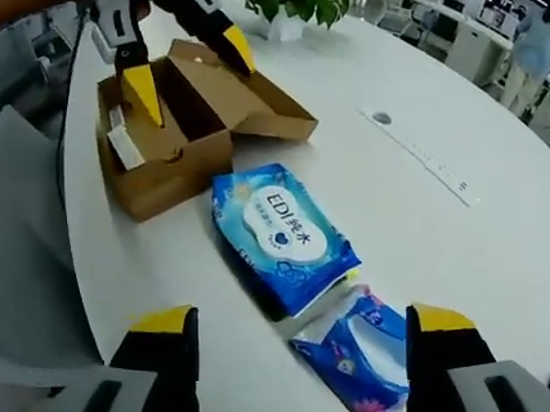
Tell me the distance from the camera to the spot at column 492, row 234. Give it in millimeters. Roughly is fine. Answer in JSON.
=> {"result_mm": 344}
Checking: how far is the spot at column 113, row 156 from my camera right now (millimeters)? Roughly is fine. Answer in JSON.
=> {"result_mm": 326}
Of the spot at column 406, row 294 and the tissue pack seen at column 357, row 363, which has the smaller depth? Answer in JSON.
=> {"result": "tissue pack seen at column 357, row 363"}
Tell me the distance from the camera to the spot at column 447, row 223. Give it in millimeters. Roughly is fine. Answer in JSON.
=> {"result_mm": 357}
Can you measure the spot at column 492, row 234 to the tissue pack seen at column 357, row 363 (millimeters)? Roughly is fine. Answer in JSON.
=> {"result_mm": 334}
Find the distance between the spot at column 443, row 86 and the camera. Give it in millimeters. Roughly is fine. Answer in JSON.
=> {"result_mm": 638}
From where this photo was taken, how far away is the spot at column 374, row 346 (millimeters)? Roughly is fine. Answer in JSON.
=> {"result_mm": 210}
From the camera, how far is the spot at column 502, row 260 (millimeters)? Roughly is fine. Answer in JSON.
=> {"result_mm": 315}
